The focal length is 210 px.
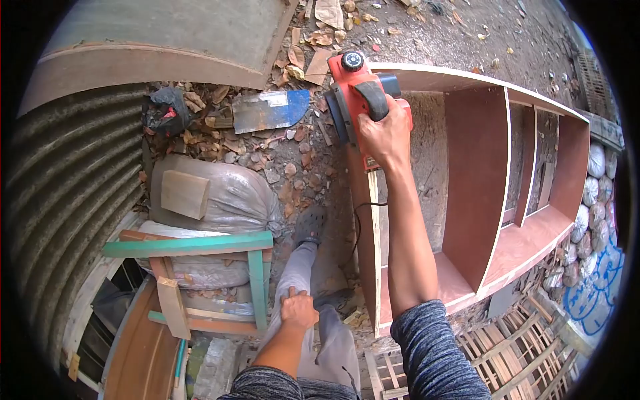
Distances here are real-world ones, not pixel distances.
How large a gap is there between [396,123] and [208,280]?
3.138ft

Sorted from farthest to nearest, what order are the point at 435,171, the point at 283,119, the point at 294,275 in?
1. the point at 435,171
2. the point at 283,119
3. the point at 294,275

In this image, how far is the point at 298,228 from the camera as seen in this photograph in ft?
3.220

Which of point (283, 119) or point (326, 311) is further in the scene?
point (326, 311)

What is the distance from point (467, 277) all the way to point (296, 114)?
1.109 metres

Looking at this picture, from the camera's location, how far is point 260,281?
0.762 metres

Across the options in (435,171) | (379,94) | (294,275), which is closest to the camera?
(379,94)

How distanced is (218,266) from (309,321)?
50.8 centimetres

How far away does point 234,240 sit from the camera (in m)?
0.654

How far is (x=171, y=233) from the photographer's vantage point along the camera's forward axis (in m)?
0.674

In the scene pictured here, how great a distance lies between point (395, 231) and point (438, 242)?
39.21 inches

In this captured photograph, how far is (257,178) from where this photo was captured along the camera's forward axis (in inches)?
30.62

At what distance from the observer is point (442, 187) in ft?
3.095

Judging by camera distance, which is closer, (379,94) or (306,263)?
(379,94)

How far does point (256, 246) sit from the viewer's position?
66.9 centimetres

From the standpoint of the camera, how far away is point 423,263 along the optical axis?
0.278 meters

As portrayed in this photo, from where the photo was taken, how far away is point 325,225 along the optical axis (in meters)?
1.004

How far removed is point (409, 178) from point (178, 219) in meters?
0.859

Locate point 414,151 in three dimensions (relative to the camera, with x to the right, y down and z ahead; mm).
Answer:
(449, -238, 863)

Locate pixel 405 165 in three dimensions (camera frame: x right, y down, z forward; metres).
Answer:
(0.128, -0.054, 0.279)

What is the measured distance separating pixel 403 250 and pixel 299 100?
690mm

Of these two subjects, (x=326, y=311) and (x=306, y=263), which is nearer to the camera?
(x=306, y=263)

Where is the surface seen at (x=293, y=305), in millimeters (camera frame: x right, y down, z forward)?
(-67, 273, 494)
